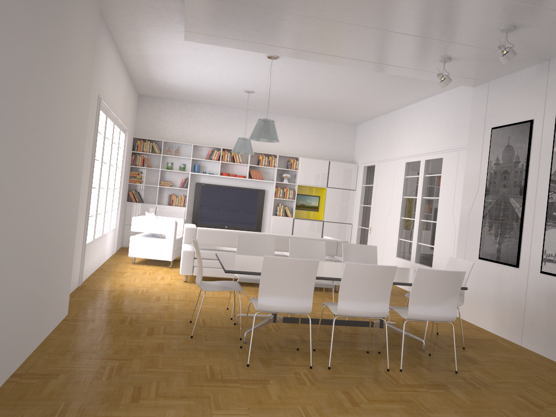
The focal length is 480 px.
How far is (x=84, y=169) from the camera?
19.6ft

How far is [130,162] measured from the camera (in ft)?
35.4

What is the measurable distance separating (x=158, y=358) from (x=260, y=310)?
36.2 inches

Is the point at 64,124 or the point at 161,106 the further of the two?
the point at 161,106

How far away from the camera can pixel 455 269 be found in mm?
5492

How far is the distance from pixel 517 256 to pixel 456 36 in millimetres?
2668

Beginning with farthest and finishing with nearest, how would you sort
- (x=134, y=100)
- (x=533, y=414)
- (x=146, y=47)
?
(x=134, y=100) > (x=146, y=47) > (x=533, y=414)

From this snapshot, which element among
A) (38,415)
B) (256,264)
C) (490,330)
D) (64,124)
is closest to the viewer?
(38,415)

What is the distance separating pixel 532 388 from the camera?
4138 millimetres

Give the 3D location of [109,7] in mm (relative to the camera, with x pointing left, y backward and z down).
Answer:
(2036, -5814, -2308)

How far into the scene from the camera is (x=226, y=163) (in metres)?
11.3

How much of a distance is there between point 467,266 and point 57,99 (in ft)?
14.4

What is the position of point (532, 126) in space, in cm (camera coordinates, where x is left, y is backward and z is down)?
(-303, -573, -86)

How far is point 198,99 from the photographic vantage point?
1099cm

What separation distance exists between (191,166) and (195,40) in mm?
5389

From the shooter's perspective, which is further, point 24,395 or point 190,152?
point 190,152

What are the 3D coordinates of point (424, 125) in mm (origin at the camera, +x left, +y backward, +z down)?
(-2656, -8704, -1315)

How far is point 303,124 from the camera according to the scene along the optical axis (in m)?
11.9

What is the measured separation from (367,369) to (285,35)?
12.4 feet

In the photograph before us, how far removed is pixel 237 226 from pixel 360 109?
392 centimetres

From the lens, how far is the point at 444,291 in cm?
429

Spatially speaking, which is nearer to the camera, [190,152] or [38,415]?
[38,415]

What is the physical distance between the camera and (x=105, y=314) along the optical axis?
5.11 m
